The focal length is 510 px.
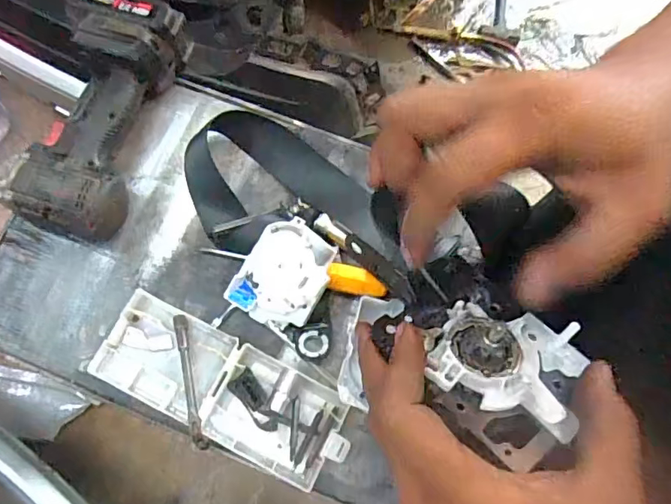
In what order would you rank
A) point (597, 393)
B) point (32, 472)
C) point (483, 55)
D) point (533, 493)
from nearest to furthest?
1. point (533, 493)
2. point (597, 393)
3. point (32, 472)
4. point (483, 55)

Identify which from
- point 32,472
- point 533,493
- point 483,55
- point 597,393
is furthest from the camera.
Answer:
point 483,55

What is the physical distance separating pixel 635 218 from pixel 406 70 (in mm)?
1462

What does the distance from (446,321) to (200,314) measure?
0.885ft

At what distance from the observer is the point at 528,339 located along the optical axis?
0.28 meters

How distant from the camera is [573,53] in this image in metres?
1.73

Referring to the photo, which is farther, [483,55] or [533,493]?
[483,55]

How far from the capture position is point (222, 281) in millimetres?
485

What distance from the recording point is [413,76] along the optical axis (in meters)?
1.61

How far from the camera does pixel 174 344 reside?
45.8cm

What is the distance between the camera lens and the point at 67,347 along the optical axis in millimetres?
453

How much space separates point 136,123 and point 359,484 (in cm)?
40.9

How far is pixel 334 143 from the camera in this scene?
52.5 centimetres

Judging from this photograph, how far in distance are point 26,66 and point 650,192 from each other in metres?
1.21

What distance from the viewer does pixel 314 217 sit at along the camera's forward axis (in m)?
0.49

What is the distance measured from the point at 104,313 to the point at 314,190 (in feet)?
0.78

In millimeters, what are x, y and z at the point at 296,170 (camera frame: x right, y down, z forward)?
(-41, -80, 512)

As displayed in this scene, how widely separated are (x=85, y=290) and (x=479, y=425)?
382mm

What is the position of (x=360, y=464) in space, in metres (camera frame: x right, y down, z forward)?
(0.020, 0.184, 0.437)

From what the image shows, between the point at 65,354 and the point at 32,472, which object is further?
the point at 32,472

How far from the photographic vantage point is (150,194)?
1.650 feet

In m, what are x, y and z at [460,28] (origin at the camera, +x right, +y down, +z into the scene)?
(0.384, -0.701, 1.685)
